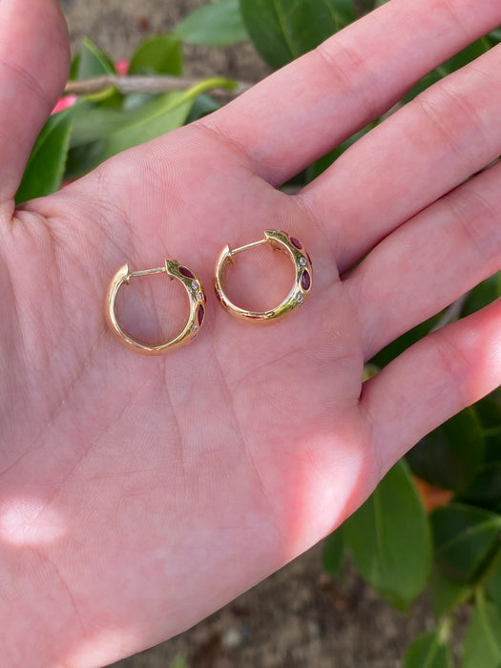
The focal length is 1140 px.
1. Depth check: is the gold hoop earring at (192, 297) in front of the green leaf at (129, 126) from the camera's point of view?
Yep.
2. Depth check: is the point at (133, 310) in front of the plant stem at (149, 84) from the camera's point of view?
Yep.
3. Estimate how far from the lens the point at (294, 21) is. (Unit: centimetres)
26.8 centimetres.
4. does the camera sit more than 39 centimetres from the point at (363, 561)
Nope.
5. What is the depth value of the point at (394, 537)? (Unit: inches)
10.7 inches.
